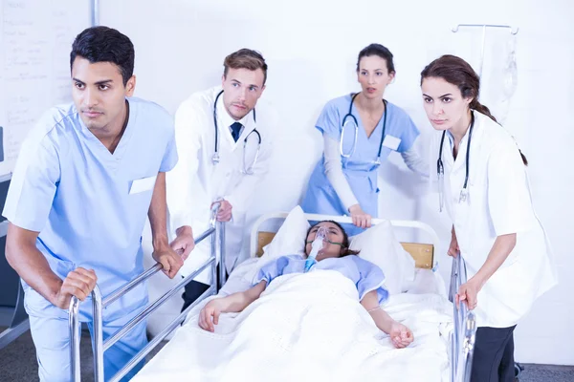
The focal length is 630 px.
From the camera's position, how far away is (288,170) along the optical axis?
3.11 m

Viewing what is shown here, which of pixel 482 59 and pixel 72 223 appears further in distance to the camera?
pixel 482 59

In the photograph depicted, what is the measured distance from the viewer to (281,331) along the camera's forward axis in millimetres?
1805

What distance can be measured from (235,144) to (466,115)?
101 centimetres

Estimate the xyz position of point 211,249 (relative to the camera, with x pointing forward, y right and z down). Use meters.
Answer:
(2.58, -0.31, 0.24)

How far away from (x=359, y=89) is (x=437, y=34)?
16.9 inches

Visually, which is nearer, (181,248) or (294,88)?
(181,248)

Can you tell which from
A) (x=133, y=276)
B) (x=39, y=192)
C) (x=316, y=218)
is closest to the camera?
(x=39, y=192)

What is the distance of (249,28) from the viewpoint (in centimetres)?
299

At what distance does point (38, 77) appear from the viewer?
271 centimetres

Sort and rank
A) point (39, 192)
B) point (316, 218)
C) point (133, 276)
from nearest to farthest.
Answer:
point (39, 192), point (133, 276), point (316, 218)

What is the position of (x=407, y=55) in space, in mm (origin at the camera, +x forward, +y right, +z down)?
(2916, 555, -625)

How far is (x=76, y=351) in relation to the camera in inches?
58.5

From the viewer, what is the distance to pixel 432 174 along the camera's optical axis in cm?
263

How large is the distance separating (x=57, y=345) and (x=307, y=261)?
923 mm

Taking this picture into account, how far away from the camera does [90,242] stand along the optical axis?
1857 millimetres

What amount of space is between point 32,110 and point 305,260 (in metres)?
1.33

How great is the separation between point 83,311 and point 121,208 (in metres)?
0.32

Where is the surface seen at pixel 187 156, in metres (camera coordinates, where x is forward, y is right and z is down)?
(2.57, -0.40, -0.14)

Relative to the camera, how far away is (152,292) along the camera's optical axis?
3.24 m

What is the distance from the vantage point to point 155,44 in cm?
308

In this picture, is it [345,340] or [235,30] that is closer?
[345,340]

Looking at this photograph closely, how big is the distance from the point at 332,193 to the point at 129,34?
4.17 feet
